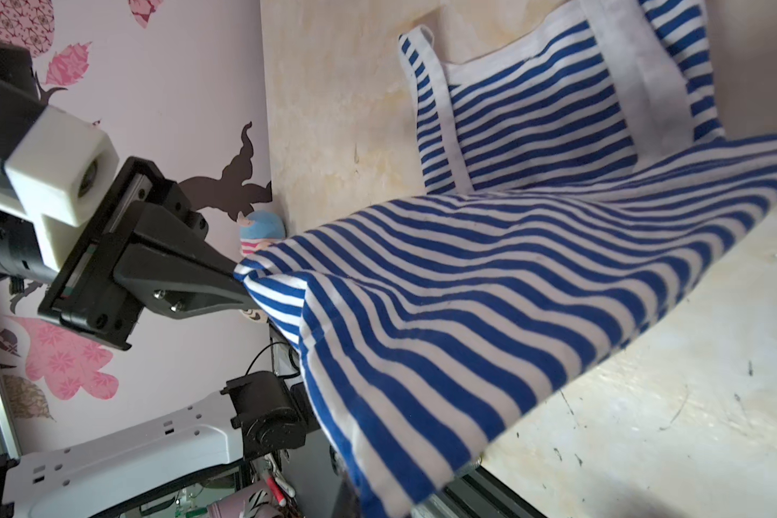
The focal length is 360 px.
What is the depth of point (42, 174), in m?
0.14
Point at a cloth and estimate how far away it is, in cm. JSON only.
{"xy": [566, 111], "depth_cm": 21.6}
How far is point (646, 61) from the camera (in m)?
0.18
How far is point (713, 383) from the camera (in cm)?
17.8
